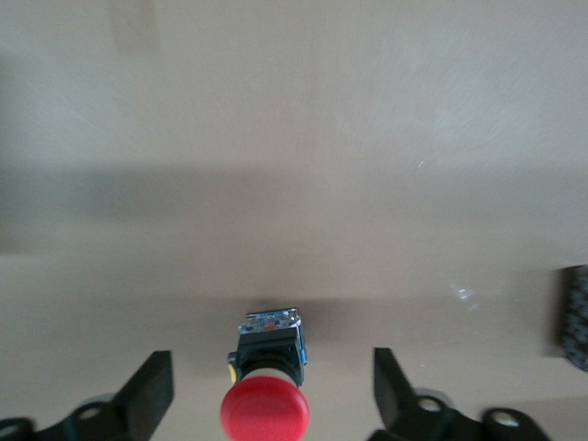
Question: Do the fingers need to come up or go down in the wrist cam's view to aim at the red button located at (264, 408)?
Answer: down

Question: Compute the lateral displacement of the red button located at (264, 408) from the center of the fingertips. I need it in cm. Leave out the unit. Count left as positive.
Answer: 0.3

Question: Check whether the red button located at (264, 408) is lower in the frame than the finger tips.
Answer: yes

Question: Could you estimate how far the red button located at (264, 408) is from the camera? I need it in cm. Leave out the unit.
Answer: 15.0

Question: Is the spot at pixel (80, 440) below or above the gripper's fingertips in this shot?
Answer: below

